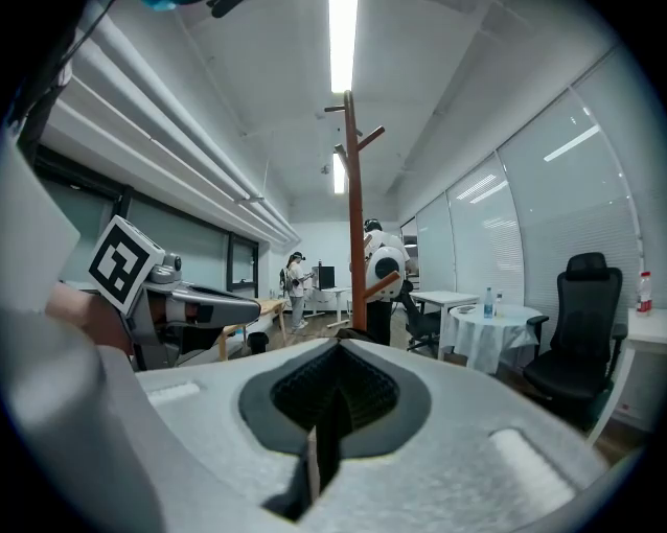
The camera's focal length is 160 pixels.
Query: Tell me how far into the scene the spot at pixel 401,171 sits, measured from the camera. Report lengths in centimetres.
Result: Maybe 305.6 cm.
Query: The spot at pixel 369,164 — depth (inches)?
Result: It's about 120.7 in away.
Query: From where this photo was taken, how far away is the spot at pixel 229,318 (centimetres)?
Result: About 16.7 cm.
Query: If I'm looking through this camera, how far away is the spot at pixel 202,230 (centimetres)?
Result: I'd say 184.2 cm.
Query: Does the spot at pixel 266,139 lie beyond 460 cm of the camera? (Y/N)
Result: N
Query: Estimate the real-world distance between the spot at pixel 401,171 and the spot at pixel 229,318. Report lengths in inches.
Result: They're about 157.0 in apart.
